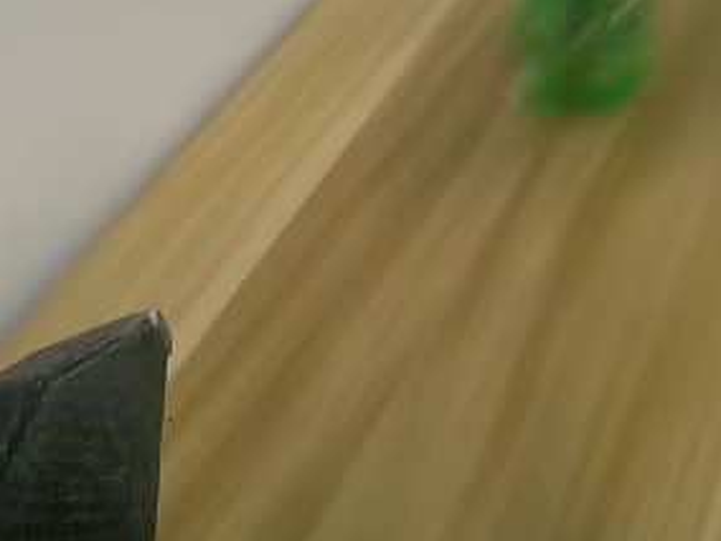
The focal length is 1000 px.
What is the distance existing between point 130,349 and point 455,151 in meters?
0.219

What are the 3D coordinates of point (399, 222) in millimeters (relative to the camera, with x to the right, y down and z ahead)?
(11, -14, 285)

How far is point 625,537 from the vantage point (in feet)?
0.688

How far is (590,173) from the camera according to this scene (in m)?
0.285

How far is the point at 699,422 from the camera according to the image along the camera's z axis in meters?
0.225

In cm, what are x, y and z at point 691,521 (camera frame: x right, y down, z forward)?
(7.0, 5.3, 21.0)

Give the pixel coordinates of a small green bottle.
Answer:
(582, 46)

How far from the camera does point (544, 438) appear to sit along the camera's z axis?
0.227m

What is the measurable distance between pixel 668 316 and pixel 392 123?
0.116 metres

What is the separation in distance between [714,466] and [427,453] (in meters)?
0.063

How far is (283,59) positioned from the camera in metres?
0.365

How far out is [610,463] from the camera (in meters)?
0.221

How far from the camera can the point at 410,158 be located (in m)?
0.305

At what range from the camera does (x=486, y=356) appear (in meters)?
0.244

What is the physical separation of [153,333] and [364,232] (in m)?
0.187
